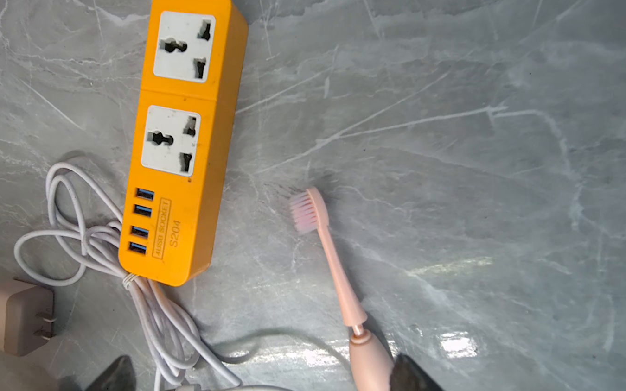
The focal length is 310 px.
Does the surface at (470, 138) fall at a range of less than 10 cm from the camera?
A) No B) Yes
A
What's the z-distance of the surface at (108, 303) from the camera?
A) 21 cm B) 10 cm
A
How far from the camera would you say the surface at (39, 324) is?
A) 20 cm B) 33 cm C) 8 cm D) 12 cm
A
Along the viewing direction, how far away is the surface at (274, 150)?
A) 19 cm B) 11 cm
A
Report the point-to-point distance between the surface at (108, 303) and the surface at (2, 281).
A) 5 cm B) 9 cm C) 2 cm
B
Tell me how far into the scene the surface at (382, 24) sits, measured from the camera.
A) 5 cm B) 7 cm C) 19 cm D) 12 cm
C
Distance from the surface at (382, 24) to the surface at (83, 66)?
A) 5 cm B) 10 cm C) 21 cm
C
